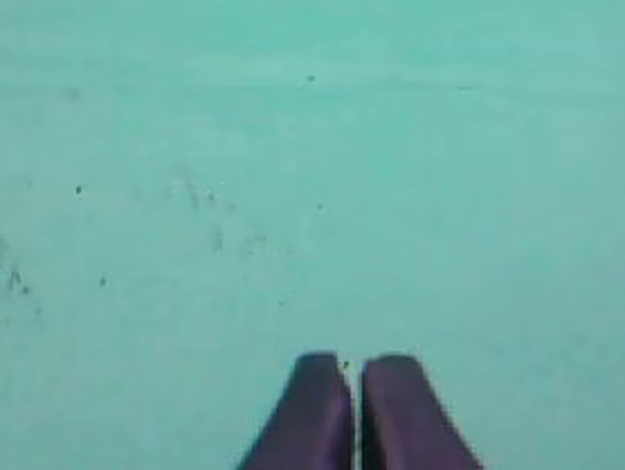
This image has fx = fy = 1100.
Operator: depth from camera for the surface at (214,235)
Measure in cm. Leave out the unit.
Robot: 33.3
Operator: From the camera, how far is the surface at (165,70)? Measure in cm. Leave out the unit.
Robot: 39.8
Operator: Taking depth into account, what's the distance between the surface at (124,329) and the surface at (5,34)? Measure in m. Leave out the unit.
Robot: 0.167
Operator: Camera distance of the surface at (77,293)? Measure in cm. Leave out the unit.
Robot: 32.0
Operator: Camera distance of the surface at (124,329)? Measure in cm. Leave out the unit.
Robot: 30.9
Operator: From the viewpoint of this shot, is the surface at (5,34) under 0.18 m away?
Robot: no
